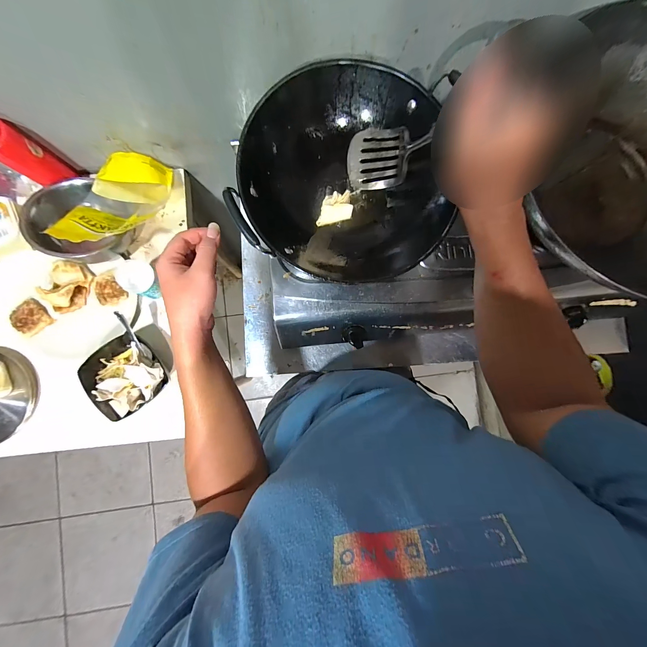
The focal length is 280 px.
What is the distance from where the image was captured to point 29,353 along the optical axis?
0.601 meters

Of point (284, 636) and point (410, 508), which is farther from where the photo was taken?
point (410, 508)

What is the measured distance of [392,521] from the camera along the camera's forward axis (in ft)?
0.601

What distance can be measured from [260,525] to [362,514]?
0.262 feet

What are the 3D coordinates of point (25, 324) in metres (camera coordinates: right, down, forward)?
(-0.609, 0.002, 0.575)

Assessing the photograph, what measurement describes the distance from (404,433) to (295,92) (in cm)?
47.0

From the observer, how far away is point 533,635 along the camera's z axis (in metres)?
0.127

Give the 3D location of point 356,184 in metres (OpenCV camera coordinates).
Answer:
(0.052, -0.218, 0.442)

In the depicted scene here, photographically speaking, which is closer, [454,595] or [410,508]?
[454,595]

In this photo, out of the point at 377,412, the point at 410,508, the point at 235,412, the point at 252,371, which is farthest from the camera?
the point at 252,371

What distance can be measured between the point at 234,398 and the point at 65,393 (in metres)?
0.552

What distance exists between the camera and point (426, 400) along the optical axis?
0.362 m

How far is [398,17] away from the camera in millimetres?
391

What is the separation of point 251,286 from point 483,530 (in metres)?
0.535

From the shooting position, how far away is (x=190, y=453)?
33.1 cm

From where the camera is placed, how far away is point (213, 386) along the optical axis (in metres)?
0.329

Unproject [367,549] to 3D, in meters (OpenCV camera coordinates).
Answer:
(0.027, 0.136, 0.169)

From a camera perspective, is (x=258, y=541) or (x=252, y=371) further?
(x=252, y=371)

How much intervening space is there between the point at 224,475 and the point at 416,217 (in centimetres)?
45.8

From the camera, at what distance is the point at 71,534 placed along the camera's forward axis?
119.0 centimetres

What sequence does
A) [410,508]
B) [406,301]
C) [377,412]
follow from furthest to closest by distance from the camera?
[406,301] → [377,412] → [410,508]

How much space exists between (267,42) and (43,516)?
83.32 inches

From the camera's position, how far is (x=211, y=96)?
0.503 metres
